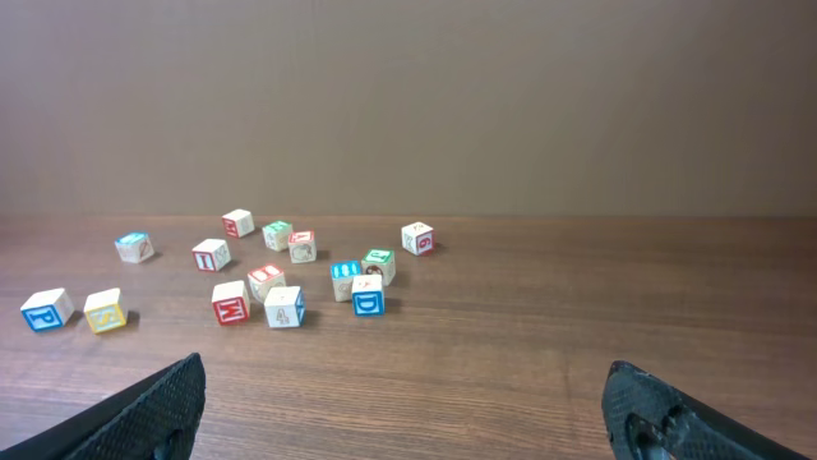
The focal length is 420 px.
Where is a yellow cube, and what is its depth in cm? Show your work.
Position in the image: (106, 314)
Edges: (100, 293), (111, 328)
Span in the image = √((111 - 100)² + (328 - 293)²) = 37 px
Real span ≈ 3.8 cm
Distance from the camera = focal length × real span / span in the image = 420 × 3.8 / 37 = 43.1 cm
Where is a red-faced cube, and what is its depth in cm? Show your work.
Position in the image: (231, 300)
Edges: (226, 282), (234, 322)
Span in the image = √((234 - 226)² + (322 - 282)²) = 41 px
Real span ≈ 4.1 cm
Distance from the camera = focal length × real span / span in the image = 420 × 4.1 / 41 = 42.0 cm
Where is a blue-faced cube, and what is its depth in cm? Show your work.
Position in the image: (46, 308)
Edges: (43, 292), (51, 327)
Span in the image = √((51 - 43)² + (327 - 292)²) = 36 px
Real span ≈ 3.8 cm
Distance from the camera = focal length × real span / span in the image = 420 × 3.8 / 36 = 44.3 cm
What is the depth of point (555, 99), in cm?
54.3
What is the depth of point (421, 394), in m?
0.321
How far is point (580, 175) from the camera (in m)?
0.583
